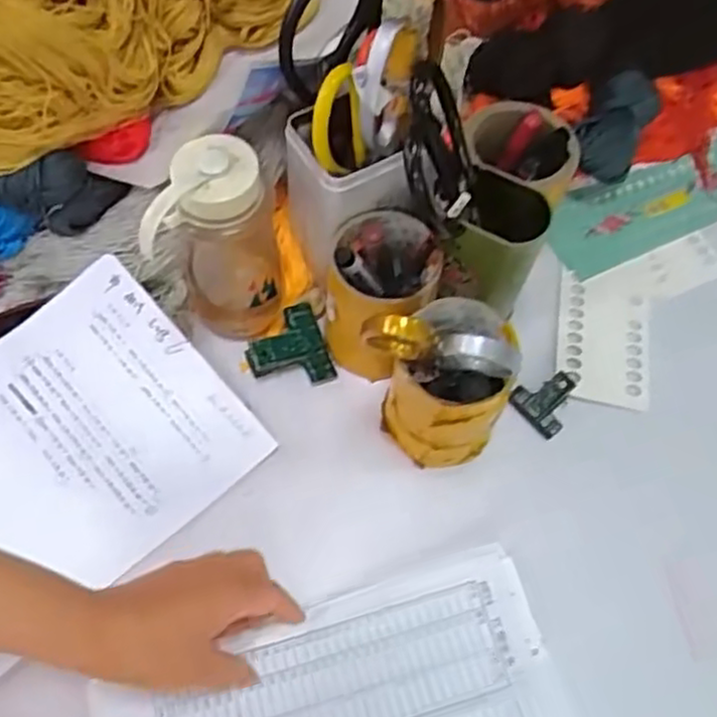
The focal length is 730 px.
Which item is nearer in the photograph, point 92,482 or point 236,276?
point 92,482

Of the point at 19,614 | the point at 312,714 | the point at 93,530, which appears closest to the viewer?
the point at 19,614

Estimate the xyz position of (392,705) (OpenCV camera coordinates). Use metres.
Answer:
(0.023, 0.235, 0.498)

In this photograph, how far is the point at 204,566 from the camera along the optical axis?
471 mm

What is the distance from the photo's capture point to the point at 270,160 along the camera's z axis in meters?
0.576

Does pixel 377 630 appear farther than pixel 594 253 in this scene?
No

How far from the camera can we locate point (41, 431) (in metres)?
0.572

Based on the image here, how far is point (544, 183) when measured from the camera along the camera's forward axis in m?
0.573

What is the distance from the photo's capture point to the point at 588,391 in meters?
0.620

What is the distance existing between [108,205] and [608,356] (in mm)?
439

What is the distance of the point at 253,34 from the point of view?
2.009 ft

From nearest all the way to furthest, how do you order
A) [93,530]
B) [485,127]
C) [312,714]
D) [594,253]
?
1. [312,714]
2. [93,530]
3. [485,127]
4. [594,253]

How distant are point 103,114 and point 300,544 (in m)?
0.371

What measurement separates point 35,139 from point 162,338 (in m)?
0.179

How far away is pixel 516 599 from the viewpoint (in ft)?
1.722

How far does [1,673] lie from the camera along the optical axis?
19.36 inches

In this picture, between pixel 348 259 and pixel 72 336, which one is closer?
pixel 348 259

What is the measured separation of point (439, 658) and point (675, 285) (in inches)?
15.47

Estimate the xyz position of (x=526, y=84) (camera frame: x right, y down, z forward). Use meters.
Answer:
(0.145, -0.238, 0.636)

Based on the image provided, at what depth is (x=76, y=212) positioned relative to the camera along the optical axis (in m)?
0.577

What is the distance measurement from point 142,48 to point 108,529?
0.381 metres

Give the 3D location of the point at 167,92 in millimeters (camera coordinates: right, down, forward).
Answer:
(-164, -229, 623)

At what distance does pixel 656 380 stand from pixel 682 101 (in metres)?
0.326
